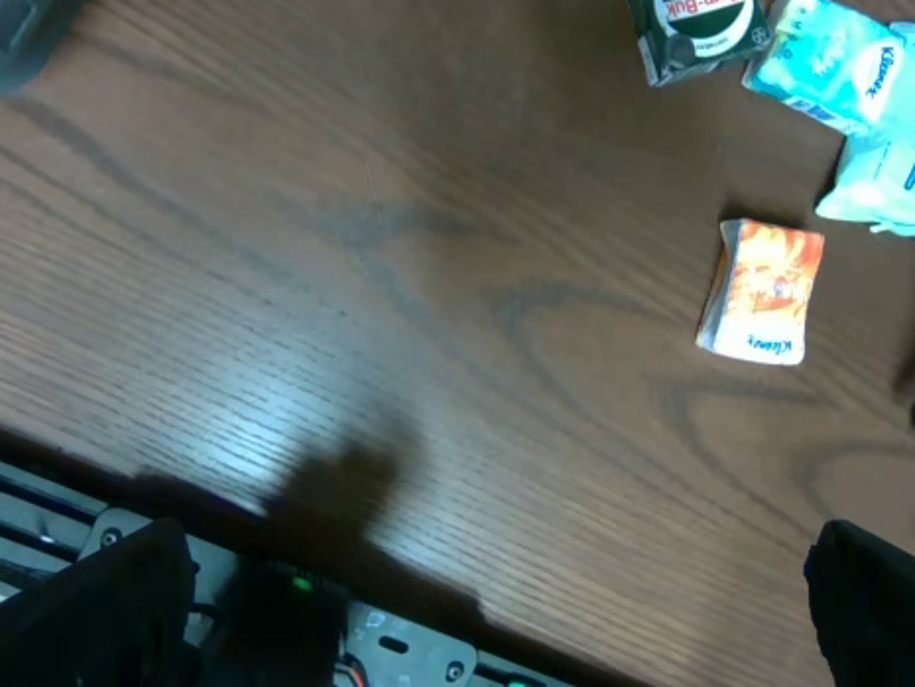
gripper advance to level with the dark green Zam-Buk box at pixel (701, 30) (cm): 29.4
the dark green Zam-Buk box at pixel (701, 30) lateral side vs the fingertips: right
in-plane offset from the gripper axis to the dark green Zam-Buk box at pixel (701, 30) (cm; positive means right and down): [10.7, -6.9]
